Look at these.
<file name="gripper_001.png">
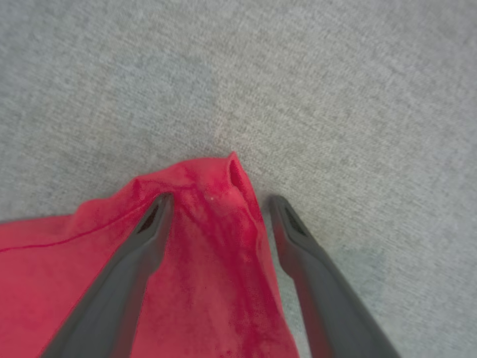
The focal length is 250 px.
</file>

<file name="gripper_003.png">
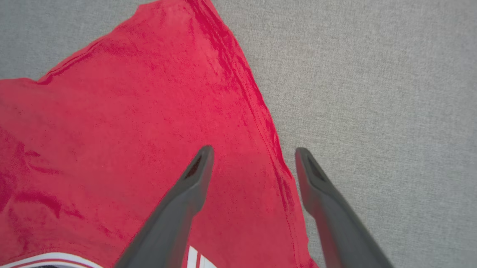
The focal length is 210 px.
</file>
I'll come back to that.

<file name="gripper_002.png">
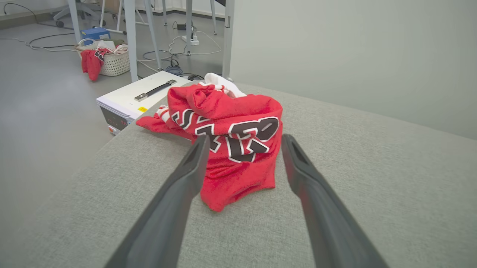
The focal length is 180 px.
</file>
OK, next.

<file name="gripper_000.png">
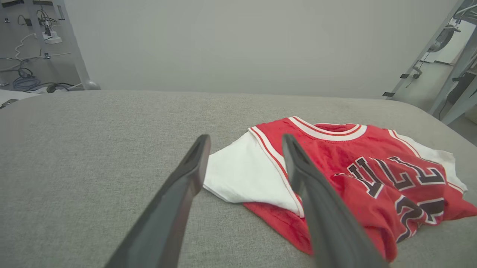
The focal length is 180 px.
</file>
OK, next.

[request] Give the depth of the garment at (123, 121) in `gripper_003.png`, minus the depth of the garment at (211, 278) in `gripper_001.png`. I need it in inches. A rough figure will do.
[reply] 4
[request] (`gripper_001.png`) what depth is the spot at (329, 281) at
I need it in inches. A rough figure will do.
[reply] 3
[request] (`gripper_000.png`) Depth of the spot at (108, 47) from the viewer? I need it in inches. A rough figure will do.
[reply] 20
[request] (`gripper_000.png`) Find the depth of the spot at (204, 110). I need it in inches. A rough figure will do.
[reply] 13
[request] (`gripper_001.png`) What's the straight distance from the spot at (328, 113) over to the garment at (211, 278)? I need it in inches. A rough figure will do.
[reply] 3
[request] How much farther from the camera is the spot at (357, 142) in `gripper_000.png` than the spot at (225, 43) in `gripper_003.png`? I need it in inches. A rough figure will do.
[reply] 4
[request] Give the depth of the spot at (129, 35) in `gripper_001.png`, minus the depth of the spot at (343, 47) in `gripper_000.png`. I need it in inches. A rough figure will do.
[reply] -21
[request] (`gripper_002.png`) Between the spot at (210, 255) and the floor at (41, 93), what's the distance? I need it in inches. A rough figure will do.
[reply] 56
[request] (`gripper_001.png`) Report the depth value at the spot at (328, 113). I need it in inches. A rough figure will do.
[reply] 4
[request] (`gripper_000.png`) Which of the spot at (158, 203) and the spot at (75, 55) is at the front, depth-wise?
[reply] spot at (158, 203)
